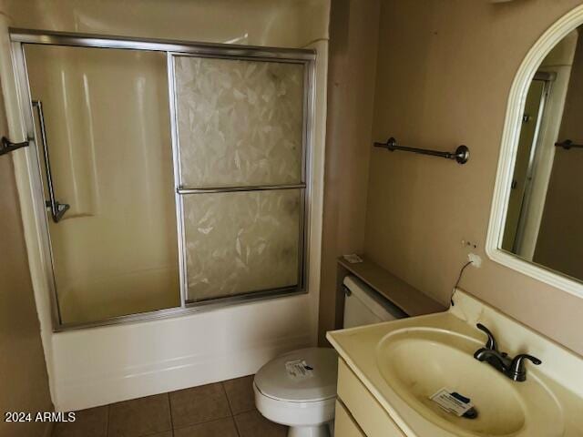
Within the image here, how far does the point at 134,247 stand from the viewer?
2834 mm

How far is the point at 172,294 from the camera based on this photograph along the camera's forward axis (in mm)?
2941

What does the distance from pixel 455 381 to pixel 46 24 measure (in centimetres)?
264

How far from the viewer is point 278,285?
2.53 meters

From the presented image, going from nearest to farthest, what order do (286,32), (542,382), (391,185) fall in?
(542,382), (391,185), (286,32)

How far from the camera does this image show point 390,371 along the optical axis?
1261 millimetres

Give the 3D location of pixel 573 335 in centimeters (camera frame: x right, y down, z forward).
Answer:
(83, 34, 117)

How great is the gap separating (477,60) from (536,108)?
0.31 meters

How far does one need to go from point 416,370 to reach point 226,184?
140 cm

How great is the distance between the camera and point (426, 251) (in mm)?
1817

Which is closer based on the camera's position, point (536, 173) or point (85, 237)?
point (536, 173)

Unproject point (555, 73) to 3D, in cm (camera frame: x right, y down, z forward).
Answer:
(81, -44, 122)

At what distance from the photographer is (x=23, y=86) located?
5.67 ft

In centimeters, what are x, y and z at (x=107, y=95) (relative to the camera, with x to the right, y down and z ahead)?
(-116, -78, 250)

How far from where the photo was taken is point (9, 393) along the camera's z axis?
1.52m

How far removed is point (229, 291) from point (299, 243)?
52cm

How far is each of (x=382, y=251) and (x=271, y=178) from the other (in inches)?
30.1

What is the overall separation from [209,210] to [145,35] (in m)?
1.13

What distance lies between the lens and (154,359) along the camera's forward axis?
2.27m

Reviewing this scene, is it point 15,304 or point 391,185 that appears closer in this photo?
point 15,304

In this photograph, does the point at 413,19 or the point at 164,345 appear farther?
the point at 164,345

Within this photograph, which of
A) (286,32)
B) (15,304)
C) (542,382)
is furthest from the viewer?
(286,32)

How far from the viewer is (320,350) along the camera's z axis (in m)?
2.07
